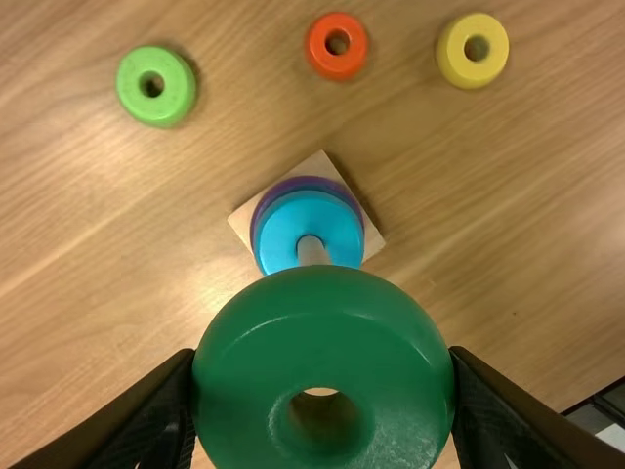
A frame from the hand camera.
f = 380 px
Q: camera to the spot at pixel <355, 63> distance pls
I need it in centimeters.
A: About 25.6 centimeters.
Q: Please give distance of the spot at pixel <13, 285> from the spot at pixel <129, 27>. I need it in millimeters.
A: Approximately 212 millimeters.
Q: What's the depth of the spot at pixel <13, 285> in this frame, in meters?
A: Depth: 0.291 meters.
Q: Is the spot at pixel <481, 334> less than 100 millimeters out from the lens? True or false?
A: false
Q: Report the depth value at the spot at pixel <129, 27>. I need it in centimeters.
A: 26.4 centimeters, roughly.
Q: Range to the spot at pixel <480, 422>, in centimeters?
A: 7.1 centimeters, roughly.
